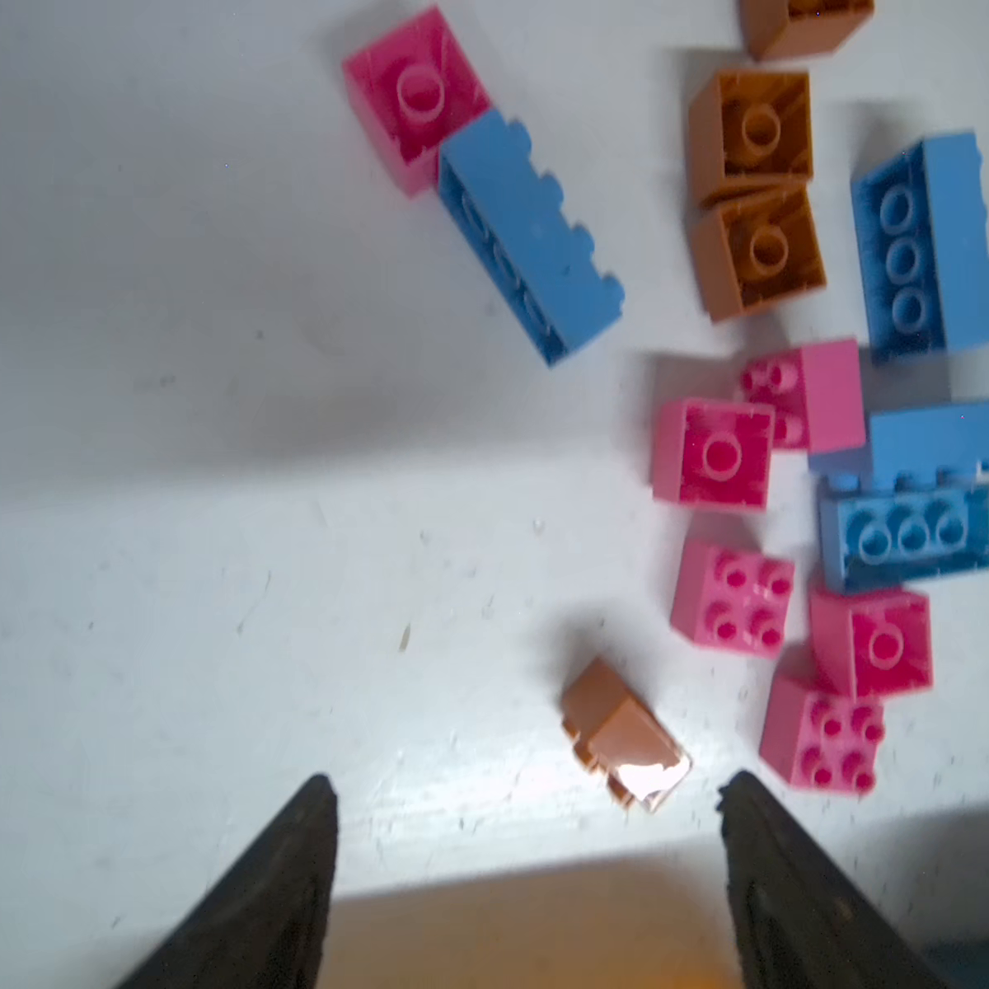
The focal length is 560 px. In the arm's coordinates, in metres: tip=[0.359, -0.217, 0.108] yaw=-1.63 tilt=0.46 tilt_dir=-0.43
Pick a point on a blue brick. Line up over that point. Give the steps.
Blue brick: at (504, 203)
Going straight down, the gripper lands at: (469, 632)
Error right in the image ~ 0.007 m
Error up in the image ~ 0.121 m
Image right, in the arm's axes = (cos(yaw), sin(yaw)) = (cos(-1.63), sin(-1.63)) = (-0.059, -0.998)
Image up, in the arm's axes = (-sin(yaw), cos(yaw)) = (0.998, -0.059)
Move = error right * image right + error up * image up = 0.007 * (-0.059, -0.998) + 0.121 * (0.998, -0.059) = (0.120, -0.014) m
New position = tip + move = (0.359, -0.217) + (0.120, -0.014) = (0.479, -0.231) m
Distance to move = sqrt(0.120**2 + (-0.014)**2) = 0.121 m
Lined up before the move (within 0.02 m)? 0.121 >= 0.02, so no
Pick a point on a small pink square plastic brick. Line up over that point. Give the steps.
Small pink square plastic brick: at (806, 379)
Going straight down, the gripper lands at: (469, 632)
Error right in the image ~ 0.100 m
Error up in the image ~ 0.078 m
Image right, in the arm's axes = (cos(yaw), sin(yaw)) = (cos(-1.63), sin(-1.63)) = (-0.059, -0.998)
Image up, in the arm's axes = (-sin(yaw), cos(yaw)) = (0.998, -0.059)
Move = error right * image right + error up * image up = 0.100 * (-0.059, -0.998) + 0.078 * (0.998, -0.059) = (0.072, -0.104) m
New position = tip + move = (0.359, -0.217) + (0.072, -0.104) = (0.431, -0.321) m
Distance to move = sqrt(0.072**2 + (-0.104)**2) = 0.126 m
Lined up before the move (within 0.02 m)? 0.126 >= 0.02, so no
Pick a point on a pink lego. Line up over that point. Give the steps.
Pink lego: at (735, 588)
Going straight down, the gripper lands at: (469, 632)
Error right in the image ~ 0.083 m
Error up in the image ~ 0.016 m
Image right, in the arm's axes = (cos(yaw), sin(yaw)) = (cos(-1.63), sin(-1.63)) = (-0.059, -0.998)
Image up, in the arm's axes = (-sin(yaw), cos(yaw)) = (0.998, -0.059)
Move = error right * image right + error up * image up = 0.083 * (-0.059, -0.998) + 0.016 * (0.998, -0.059) = (0.011, -0.084) m
New position = tip + move = (0.359, -0.217) + (0.011, -0.084) = (0.370, -0.301) m
Distance to move = sqrt(0.011**2 + (-0.084)**2) = 0.085 m
Lined up before the move (within 0.02 m)? 0.085 >= 0.02, so no
